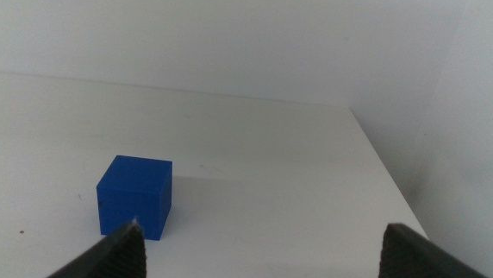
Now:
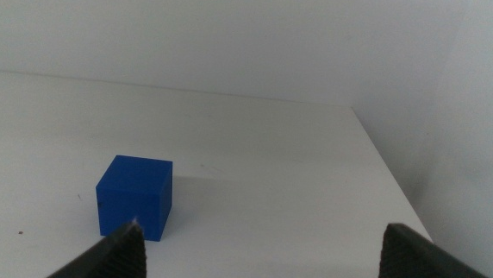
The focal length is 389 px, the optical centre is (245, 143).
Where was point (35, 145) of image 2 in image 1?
[36, 145]
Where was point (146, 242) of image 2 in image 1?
[147, 241]
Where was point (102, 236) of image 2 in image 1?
[102, 236]
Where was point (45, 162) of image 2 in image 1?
[45, 162]
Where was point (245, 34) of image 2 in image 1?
[244, 35]
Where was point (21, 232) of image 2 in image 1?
[22, 231]
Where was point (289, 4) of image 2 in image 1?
[288, 6]
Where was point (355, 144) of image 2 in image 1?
[354, 145]
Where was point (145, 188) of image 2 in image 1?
[145, 188]
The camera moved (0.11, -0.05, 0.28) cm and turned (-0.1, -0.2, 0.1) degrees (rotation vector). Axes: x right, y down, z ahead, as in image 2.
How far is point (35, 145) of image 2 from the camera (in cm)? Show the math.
Same point in image 1: (36, 145)
Lens distortion: small
Corrected for the turn = (36, 145) rotated by (0.1, 0.2, -0.1) degrees = (38, 145)
Parallax in x = 38 - 35 = 3 px, too small to triangulate
Depth ~ 44.5 cm
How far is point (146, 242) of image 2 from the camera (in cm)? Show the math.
Same point in image 1: (147, 241)
Lens distortion: small
Corrected for the turn = (147, 241) rotated by (0.1, 0.2, -0.1) degrees = (149, 240)
Parallax in x = 149 - 146 = 3 px, too small to triangulate
Depth ~ 33.7 cm
